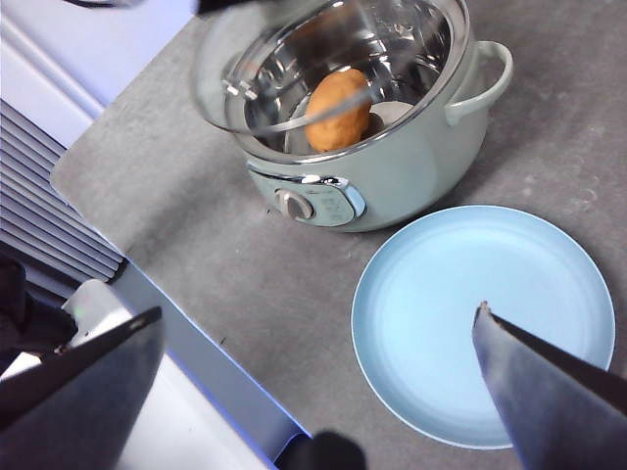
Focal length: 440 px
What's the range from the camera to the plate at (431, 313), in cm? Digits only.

39.0

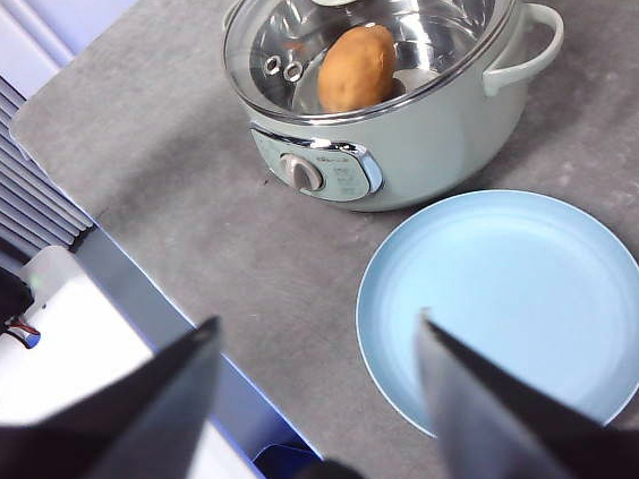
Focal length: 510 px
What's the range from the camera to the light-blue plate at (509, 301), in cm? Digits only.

38.6

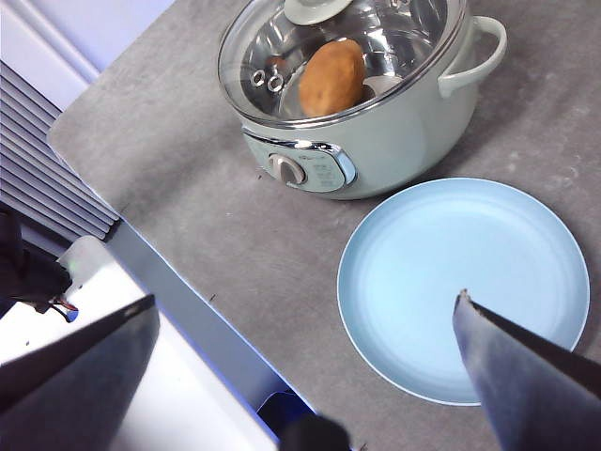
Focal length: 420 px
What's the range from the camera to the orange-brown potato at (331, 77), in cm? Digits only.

41.5

